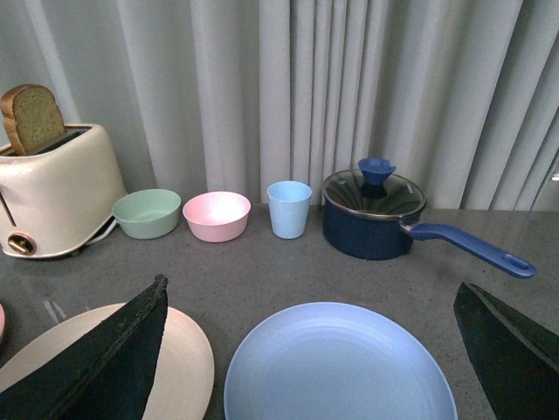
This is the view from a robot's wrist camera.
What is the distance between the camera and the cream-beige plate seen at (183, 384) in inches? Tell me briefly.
Somewhere near 14.2 inches.

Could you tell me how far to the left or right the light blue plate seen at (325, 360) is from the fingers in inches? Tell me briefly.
Approximately 1.7 inches to the right.

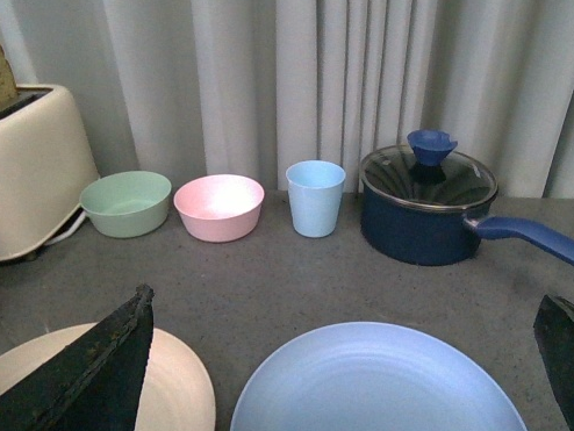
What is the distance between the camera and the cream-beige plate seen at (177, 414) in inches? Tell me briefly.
Somewhere near 14.5 inches.

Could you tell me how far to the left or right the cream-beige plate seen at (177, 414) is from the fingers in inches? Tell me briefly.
Approximately 4.3 inches to the left.

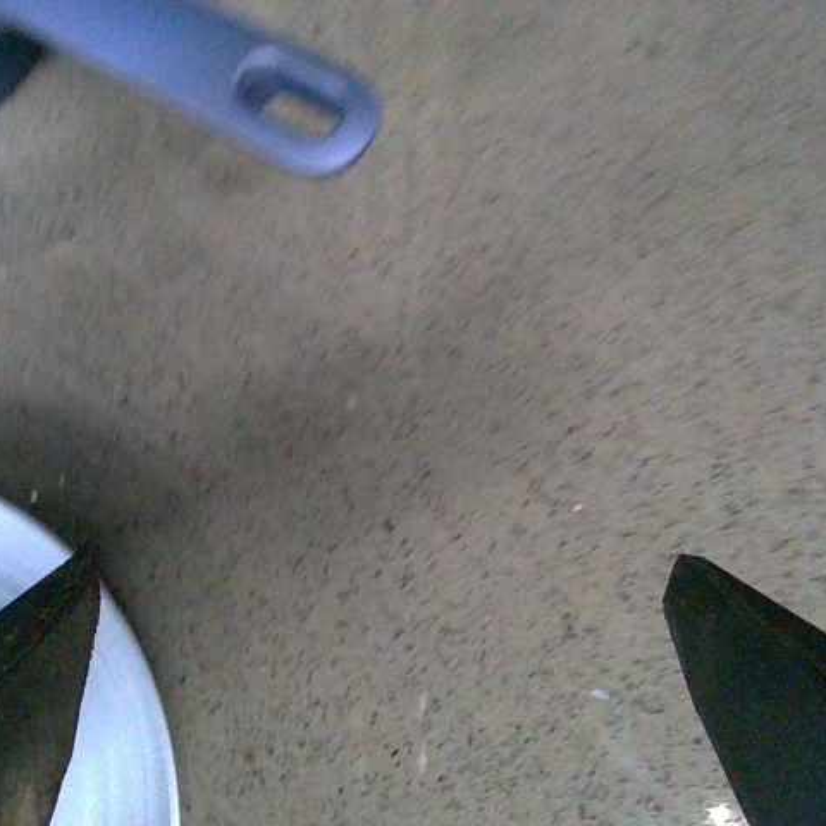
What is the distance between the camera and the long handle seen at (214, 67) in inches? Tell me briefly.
Somewhere near 6.9 inches.

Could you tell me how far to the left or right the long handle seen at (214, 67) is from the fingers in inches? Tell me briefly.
Approximately 1.4 inches to the left.

